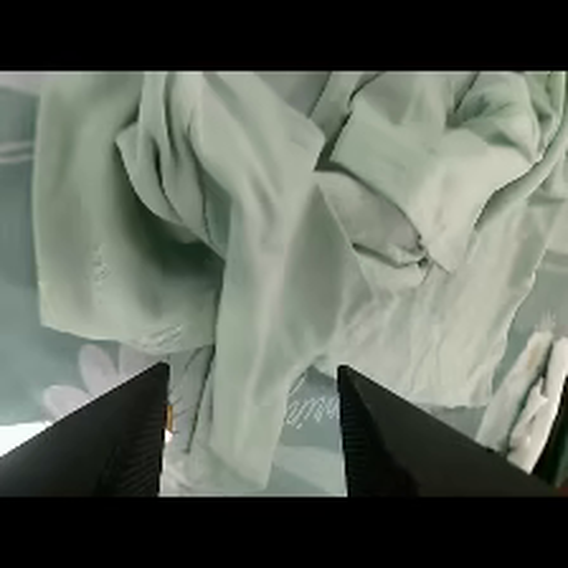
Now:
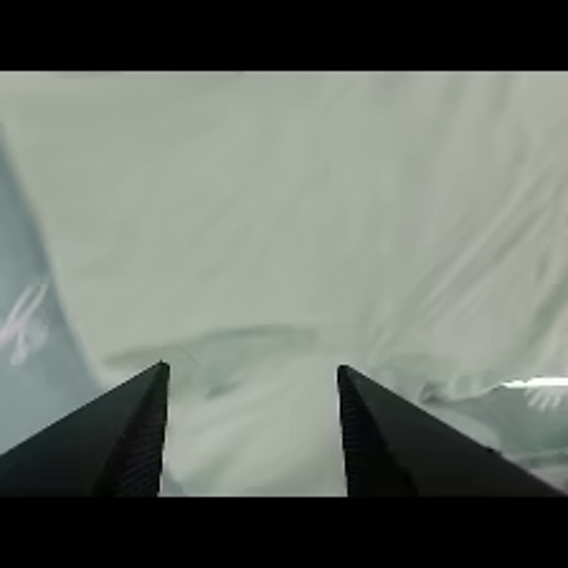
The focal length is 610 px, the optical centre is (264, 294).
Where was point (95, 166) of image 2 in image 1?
out of view
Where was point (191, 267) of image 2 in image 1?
[50, 338]
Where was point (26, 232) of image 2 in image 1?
out of view
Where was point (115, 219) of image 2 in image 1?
out of view
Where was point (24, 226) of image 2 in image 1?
out of view
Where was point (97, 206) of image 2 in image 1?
out of view
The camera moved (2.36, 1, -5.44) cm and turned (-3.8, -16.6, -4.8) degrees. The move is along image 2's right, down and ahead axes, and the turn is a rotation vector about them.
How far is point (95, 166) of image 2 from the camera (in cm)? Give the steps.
Same point in image 1: out of view, so can't triangulate
Depth by eye ≈ 25.6 cm
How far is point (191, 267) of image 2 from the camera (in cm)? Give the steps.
Same point in image 1: (50, 338)
Lens distortion: small
With the camera's turn undone = (50, 338) rotated by (3.8, 16.6, 4.8) degrees = (234, 286)
Shift in x = 234 − 191 = 43 px
Pixels from centre = 234 − 264 = -30 px
Depth = (focal length × move right − pixels from centre × move ahead) / shift = (610 × 2.36 − (-30) × (-5.44)) / 43 = (1439.6 − 163.2) / 43 = 1276.4 / 43 = 29.7 cm
